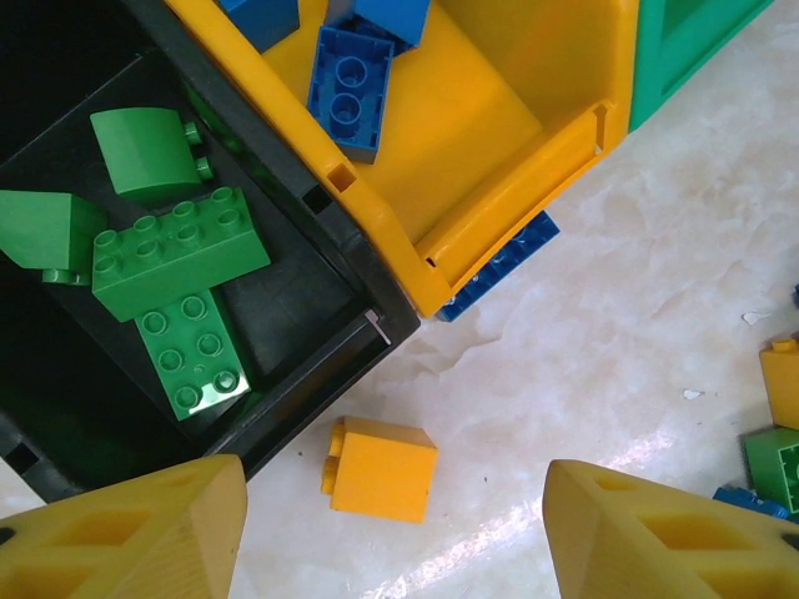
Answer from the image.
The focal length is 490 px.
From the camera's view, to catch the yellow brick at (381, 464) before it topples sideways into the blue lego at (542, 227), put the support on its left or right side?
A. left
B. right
B
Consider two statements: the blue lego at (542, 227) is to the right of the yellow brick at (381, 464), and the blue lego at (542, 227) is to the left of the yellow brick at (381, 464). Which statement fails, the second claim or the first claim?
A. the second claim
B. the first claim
A
